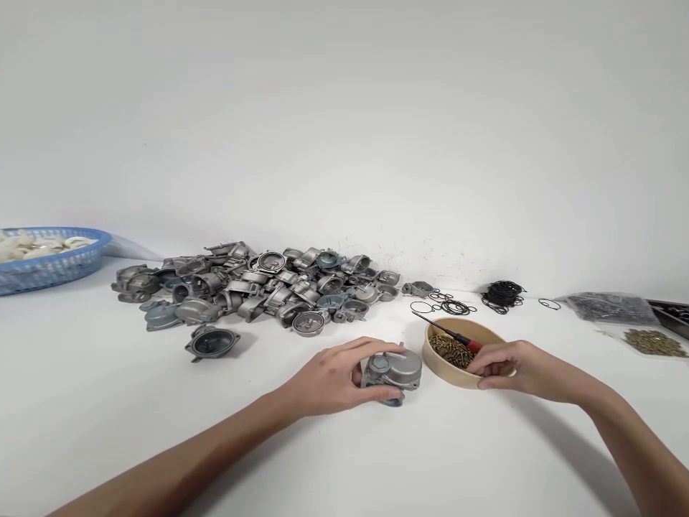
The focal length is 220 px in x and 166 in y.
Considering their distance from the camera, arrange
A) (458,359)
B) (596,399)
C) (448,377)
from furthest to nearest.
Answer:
(458,359), (448,377), (596,399)

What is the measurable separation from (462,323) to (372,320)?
0.180 metres

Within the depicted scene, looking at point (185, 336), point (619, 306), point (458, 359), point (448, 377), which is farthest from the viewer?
point (619, 306)

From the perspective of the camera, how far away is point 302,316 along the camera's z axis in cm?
43.5

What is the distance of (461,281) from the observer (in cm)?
59.9

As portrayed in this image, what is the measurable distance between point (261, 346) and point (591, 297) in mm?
833

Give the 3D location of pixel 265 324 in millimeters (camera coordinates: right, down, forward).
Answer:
(-145, 166, 448)

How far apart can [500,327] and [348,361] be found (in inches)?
16.40

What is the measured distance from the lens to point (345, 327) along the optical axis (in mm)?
441

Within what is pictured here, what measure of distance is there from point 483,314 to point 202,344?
0.583 meters

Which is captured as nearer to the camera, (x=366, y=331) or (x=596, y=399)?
(x=596, y=399)

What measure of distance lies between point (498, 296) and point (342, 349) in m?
0.472

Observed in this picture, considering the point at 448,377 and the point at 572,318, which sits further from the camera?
the point at 572,318

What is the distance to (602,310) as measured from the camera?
0.499 m

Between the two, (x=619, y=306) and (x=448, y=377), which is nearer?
(x=448, y=377)

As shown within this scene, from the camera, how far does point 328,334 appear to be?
0.427m

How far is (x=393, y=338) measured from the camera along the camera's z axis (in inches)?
16.69

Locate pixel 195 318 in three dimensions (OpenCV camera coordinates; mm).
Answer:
(-252, 136, 420)

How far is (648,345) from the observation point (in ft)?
1.406

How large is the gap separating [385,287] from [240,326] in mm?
327

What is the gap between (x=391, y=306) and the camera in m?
0.521

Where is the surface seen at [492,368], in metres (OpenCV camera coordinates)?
(0.223, 0.216, 0.310)

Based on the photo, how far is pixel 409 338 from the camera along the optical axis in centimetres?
42.5
